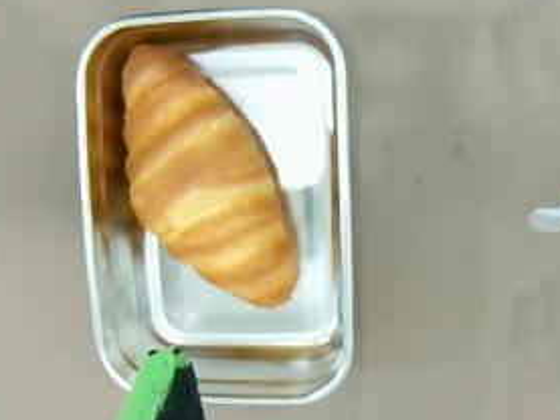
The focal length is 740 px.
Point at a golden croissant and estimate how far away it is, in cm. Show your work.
Pixel: (203, 178)
Edges: (153, 47), (242, 297)
Apparent size = sqrt((242 - 153)^2 + (297 - 47)^2) = 265 px
True size: about 13.2 cm
Depth = focal length * true size / apparent size = 740 * 13.2 / 265 = 36.9 cm
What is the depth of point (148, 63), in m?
0.348
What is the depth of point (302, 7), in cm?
37.2
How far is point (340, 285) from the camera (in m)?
0.358
